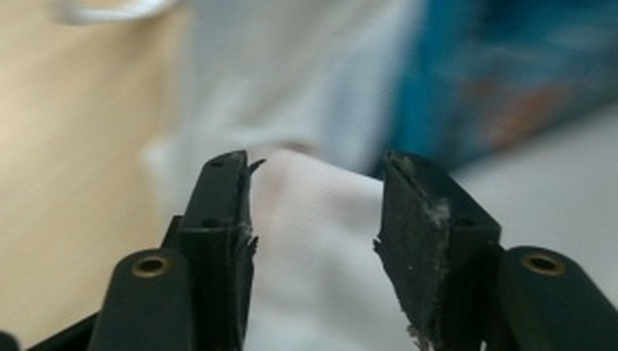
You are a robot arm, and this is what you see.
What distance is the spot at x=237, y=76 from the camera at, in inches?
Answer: approx. 10.1 inches
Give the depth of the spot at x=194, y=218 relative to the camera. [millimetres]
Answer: approx. 75 millimetres
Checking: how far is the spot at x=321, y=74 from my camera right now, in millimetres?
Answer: approx. 260 millimetres
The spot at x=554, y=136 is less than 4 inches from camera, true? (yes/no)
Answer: no
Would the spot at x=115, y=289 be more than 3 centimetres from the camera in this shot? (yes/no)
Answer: yes
